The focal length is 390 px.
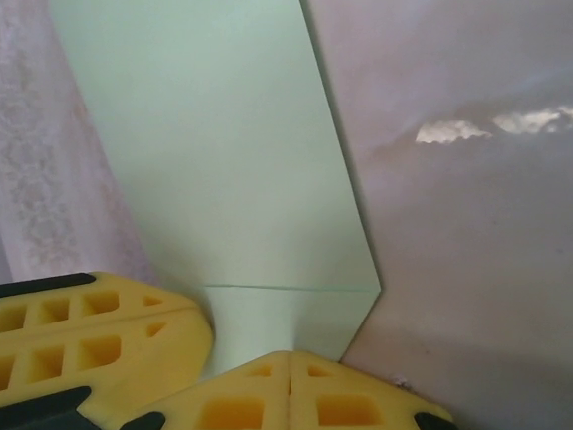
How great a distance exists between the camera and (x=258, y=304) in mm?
98

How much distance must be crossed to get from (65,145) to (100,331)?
12.9cm

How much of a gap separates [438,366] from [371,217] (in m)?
0.027

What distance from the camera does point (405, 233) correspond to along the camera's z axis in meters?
0.063

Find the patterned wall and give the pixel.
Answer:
[20, 131]

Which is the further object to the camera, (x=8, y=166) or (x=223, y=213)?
(x=8, y=166)

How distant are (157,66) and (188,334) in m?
0.075

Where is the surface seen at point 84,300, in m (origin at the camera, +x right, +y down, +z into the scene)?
(-0.058, 0.025, 0.112)

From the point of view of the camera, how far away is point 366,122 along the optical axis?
0.064 metres

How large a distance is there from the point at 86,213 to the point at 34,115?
80 millimetres

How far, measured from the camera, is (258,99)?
3.23 inches

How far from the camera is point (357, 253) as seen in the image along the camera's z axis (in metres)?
0.071

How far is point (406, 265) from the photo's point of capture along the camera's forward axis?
0.064 m

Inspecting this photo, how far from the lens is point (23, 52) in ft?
0.699

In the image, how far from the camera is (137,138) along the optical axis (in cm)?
13.0

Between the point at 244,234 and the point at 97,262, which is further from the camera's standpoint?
the point at 97,262

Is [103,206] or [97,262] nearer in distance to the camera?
[103,206]

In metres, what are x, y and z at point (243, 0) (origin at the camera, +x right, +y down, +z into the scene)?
(-0.009, -0.043, 0.079)

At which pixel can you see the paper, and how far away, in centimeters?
[210,150], 9.9 centimeters

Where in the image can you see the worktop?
[489,260]
